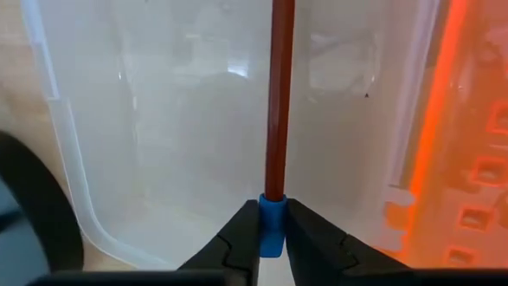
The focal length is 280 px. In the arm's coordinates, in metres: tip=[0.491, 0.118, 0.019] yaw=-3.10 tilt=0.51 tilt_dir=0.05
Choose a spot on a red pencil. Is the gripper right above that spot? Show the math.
Red pencil: at (279, 95)
Where the gripper would land: (279, 197)
Error right in the image ≈ 0.006 m
Error up in the image ≈ 0.044 m
Image right, in the arm's axes = (cos(yaw), sin(yaw)) = (cos(-3.10), sin(-3.10)) = (-0.999, -0.042)
Image up, in the arm's axes = (-sin(yaw), cos(yaw)) = (0.042, -0.999)
Move = error right · image right + error up · image up = 0.006 · (-0.999, -0.042) + 0.044 · (0.042, -0.999) = (-0.004, -0.044) m
Goal = tip + move = (0.491, 0.118) + (-0.004, -0.044) = (0.487, 0.074) m
Distance to move = √((-0.004)² + (-0.044)²) = 0.044 m
Lined up (within 0.02 m)? 0.044 ≥ 0.02, so no
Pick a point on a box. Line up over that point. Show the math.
Box: at (163, 113)
Where the gripper would land: (279, 197)
Error right in the image ≈ -0.056 m
Error up in the image ≈ 0.031 m
Image right, in the arm's axes = (cos(yaw), sin(yaw)) = (cos(-3.10), sin(-3.10)) = (-0.999, -0.042)
Image up, in the arm's axes = (-sin(yaw), cos(yaw)) = (0.042, -0.999)
Move = error right · image right + error up · image up = -0.056 · (-0.999, -0.042) + 0.031 · (0.042, -0.999) = (0.057, -0.029) m
Goal = tip + move = (0.491, 0.118) + (0.057, -0.029) = (0.548, 0.089) m
Distance to move = √(0.057² + (-0.029)²) = 0.064 m
Lined up already (within 0.02 m)? 0.064 ≥ 0.02, so no
